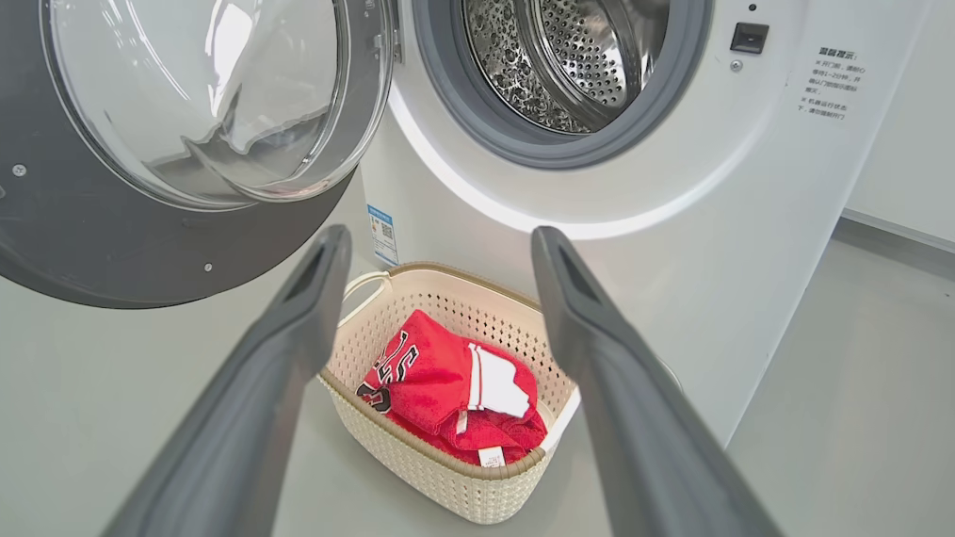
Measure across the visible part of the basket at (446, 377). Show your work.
Real size ≈ 23.3 cm
Edge pixels: (396, 474), (494, 285)
Size in the image = √((494 − 396)² + (474 − 285)²) = 213 px
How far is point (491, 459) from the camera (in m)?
0.452
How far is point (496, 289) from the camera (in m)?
0.557
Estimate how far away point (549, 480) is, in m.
0.493
